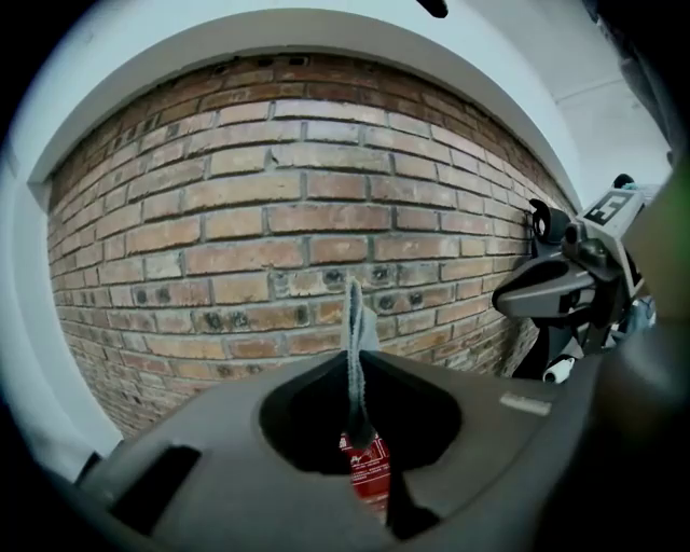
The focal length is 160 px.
### How far into the scene is the spot at 308,280, counting from the camera?
11.4 inches.

### From where the camera stands, is the spot at 481,309 or the cloth at 354,341 closer?
The cloth at 354,341.

### Which one is closer to the lens, the spot at 222,230 or the spot at 273,374, in this image?
The spot at 273,374.

### Find the depth of the spot at 293,209.
10.4 inches.

### What is the depth value of the spot at 234,359?
10.9 inches.

### What's the depth of the spot at 369,156 in this frame?
10.9 inches.

